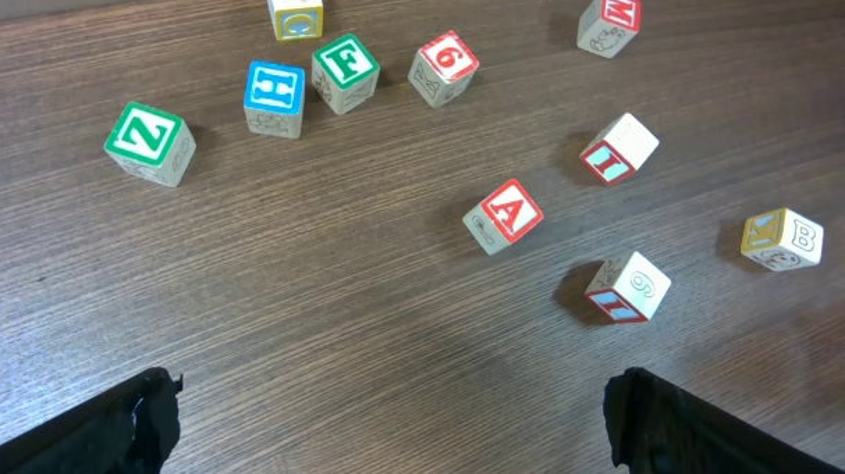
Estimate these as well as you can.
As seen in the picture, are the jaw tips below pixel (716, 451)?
no

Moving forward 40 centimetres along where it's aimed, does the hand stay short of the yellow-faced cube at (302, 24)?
no

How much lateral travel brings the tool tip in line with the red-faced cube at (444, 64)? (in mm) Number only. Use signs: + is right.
26

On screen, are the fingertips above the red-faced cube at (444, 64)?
no

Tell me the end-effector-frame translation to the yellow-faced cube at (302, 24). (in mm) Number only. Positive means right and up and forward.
(-61, 65, 235)

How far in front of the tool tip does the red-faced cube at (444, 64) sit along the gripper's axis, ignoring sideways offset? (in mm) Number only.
218

